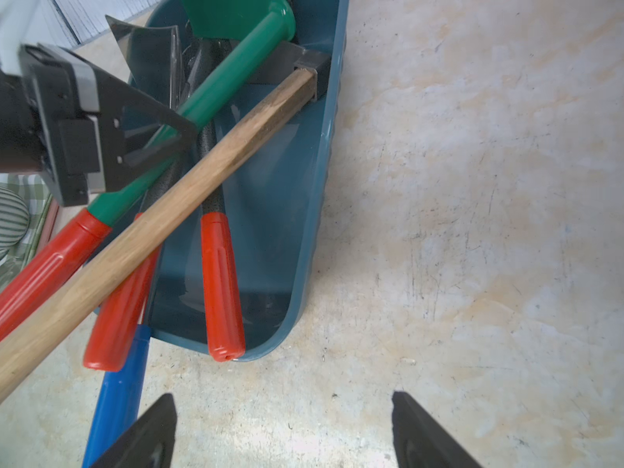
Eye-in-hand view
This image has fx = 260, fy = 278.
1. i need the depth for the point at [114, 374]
6.5 in
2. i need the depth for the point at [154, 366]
11.3 in
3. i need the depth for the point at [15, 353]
5.3 in
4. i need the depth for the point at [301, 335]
9.8 in
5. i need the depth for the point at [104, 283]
6.3 in
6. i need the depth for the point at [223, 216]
8.0 in
